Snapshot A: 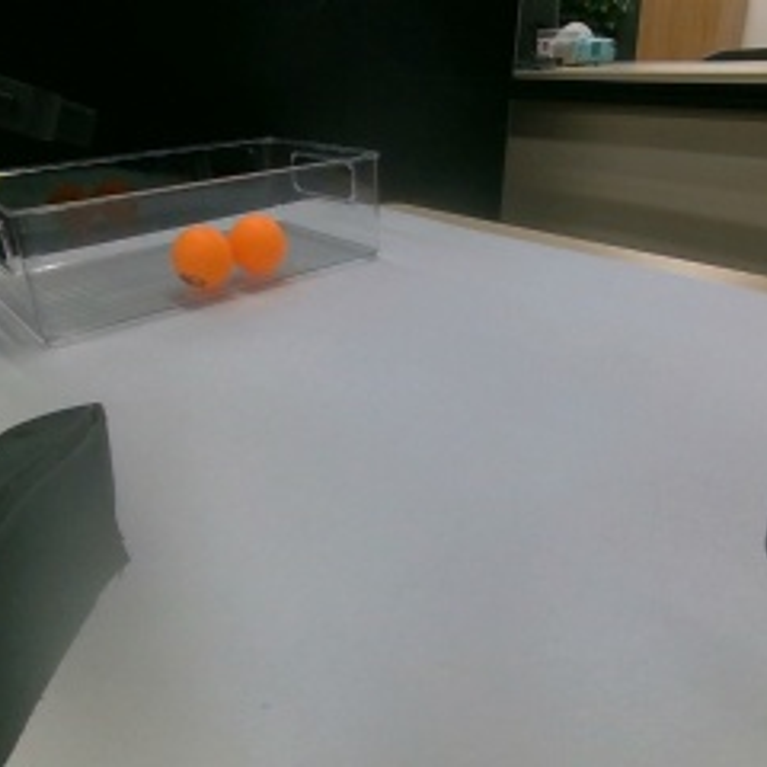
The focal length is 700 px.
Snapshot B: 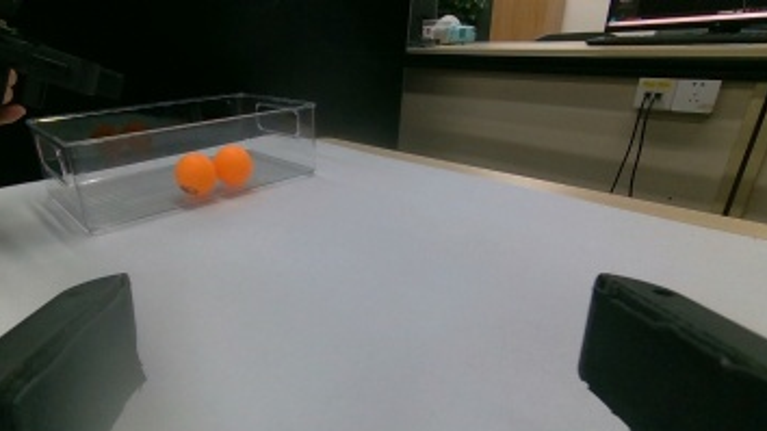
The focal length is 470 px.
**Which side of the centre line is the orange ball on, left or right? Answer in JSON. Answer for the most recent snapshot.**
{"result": "left"}

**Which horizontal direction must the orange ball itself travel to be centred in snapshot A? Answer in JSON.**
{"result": "right"}

